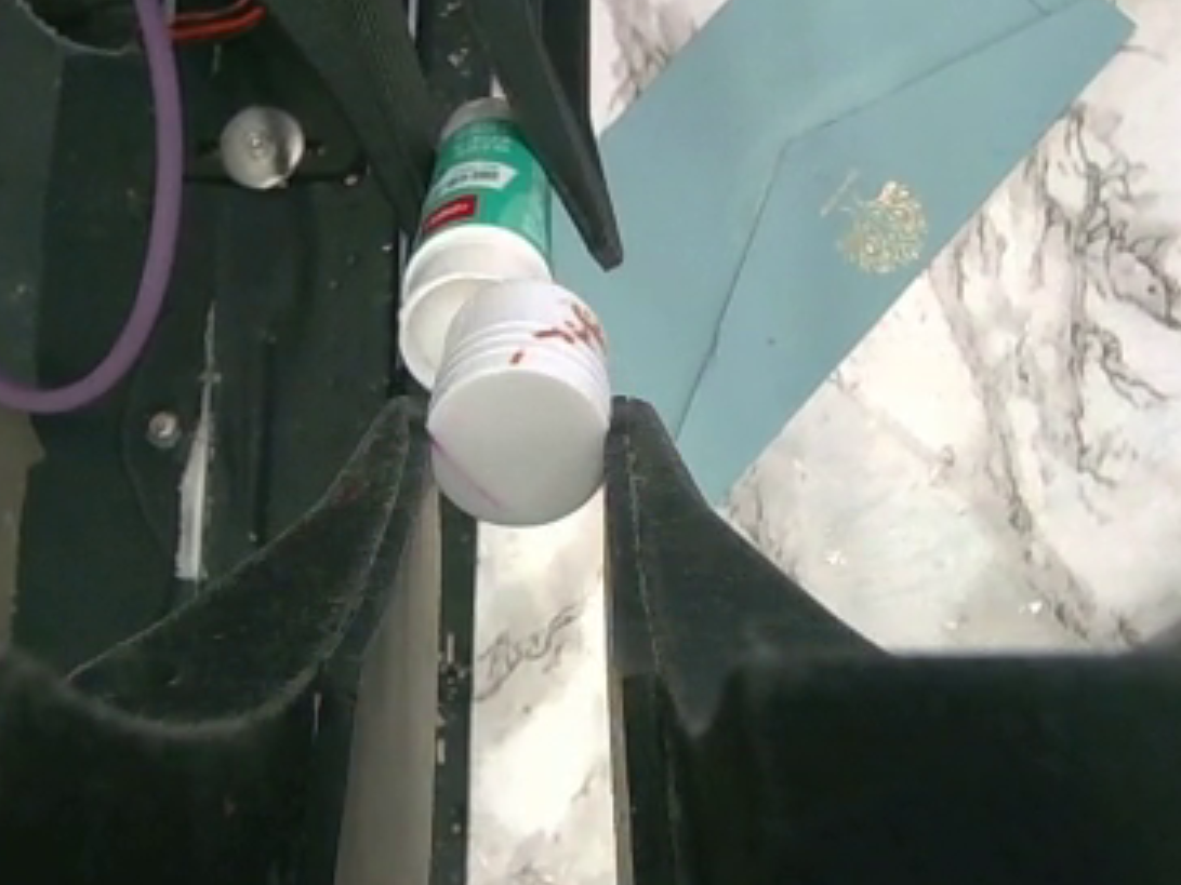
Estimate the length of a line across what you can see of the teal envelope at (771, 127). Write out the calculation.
Physical size: about 11.0 cm
Endpoints: (684, 50), (927, 265)
Apparent size = sqrt((927 - 684)^2 + (265 - 50)^2) = 324 px
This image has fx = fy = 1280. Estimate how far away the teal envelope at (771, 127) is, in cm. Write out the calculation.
Distance from the camera = focal length * physical size / apparent size = 1280 * 11.0 / 324 = 43.5 cm
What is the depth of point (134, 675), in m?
0.073
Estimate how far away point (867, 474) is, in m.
0.403
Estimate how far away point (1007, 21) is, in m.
0.430
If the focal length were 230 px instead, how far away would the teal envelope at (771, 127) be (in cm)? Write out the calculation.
Distance from the camera = focal length * physical size / apparent size = 230 * 11.0 / 324 = 7.8 cm
